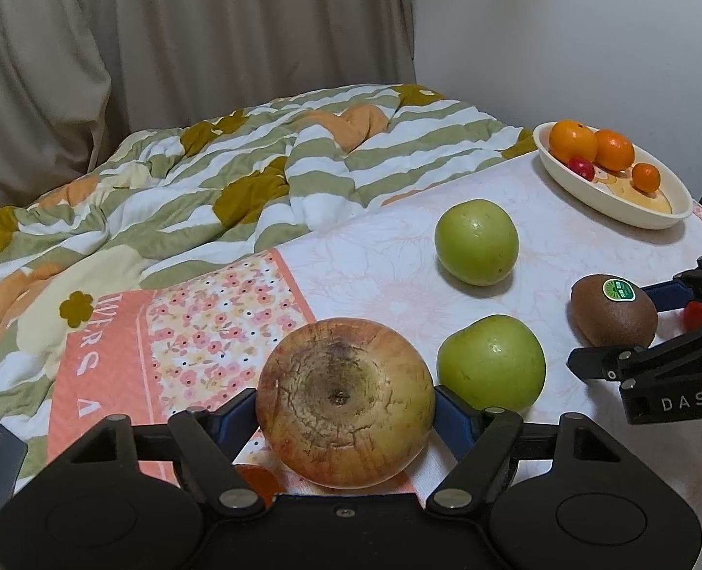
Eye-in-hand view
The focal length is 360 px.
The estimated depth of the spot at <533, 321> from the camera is 20.8 centimeters.
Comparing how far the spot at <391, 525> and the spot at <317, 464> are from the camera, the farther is the spot at <317, 464>.
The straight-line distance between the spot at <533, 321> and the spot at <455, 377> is 9.3 centimeters.
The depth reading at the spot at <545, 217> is 28.2 centimeters.
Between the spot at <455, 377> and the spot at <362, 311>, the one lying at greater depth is the spot at <362, 311>.
